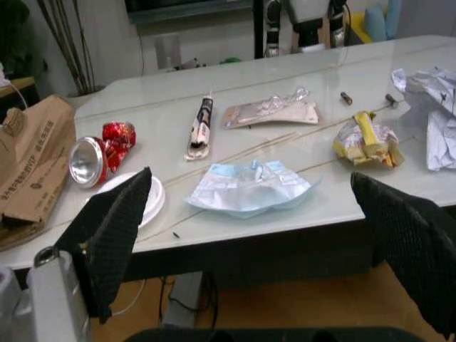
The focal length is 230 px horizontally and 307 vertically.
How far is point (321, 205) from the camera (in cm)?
26.1
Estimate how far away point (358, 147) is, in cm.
29.4
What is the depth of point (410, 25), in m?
1.648
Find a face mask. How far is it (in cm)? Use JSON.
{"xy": [241, 192], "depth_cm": 27.5}
